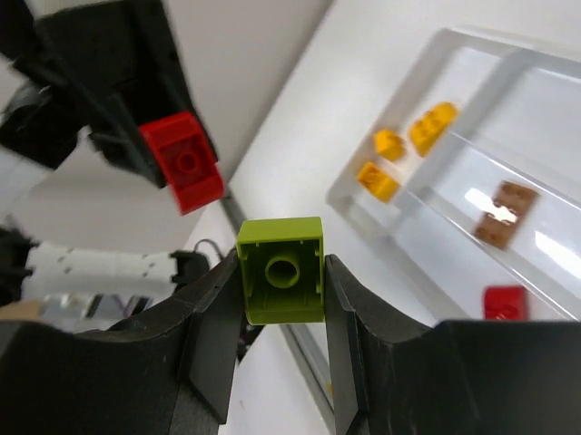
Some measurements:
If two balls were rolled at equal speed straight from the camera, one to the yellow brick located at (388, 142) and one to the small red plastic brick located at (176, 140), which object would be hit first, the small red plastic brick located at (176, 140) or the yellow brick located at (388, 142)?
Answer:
The small red plastic brick
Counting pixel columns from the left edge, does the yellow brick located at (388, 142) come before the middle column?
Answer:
No
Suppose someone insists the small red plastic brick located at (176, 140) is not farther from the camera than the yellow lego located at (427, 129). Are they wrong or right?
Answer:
Right
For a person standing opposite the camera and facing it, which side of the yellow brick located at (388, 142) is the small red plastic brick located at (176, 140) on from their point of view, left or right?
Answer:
Right
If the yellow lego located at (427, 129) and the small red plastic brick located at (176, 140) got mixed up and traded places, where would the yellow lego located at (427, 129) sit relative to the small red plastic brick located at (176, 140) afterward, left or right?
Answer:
Left
